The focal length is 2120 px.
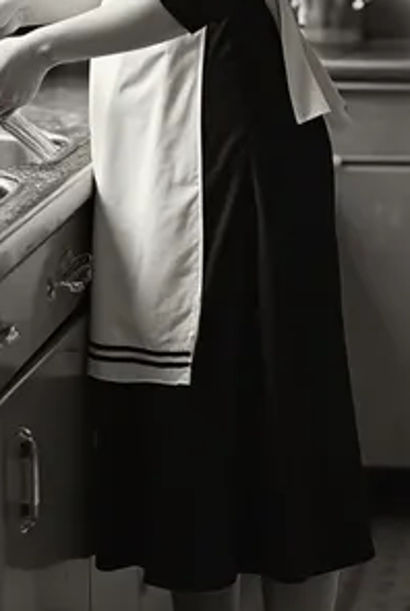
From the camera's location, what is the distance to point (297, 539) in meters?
2.71

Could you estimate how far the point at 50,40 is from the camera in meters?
2.45

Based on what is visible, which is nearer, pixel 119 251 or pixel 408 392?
pixel 119 251

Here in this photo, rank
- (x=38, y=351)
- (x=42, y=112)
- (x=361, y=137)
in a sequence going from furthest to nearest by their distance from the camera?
1. (x=361, y=137)
2. (x=42, y=112)
3. (x=38, y=351)

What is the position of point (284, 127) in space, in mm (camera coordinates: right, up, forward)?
(98, 220, 2606)

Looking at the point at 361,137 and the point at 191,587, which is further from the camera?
the point at 361,137

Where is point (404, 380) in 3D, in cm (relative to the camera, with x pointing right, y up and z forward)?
(40, -15, 424)

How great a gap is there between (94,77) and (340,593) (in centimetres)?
158

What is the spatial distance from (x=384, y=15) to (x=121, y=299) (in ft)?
6.94

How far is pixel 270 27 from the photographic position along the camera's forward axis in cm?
261

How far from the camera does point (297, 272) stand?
263 centimetres

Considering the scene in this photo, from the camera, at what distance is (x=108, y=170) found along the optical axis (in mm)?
2661

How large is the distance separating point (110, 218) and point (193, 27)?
326 millimetres

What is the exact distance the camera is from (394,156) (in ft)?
13.5

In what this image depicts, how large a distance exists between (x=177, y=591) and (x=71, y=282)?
1.42ft

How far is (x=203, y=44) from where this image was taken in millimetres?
2573

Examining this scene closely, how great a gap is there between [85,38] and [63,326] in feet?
1.29

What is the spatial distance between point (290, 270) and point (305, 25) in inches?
68.4

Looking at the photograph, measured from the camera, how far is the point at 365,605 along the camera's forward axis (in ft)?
12.8

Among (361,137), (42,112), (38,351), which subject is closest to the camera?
(38,351)

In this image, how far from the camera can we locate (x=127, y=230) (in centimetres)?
264

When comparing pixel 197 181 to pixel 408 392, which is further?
pixel 408 392

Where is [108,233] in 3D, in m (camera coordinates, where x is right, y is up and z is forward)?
(-0.12, 0.09, 2.67)
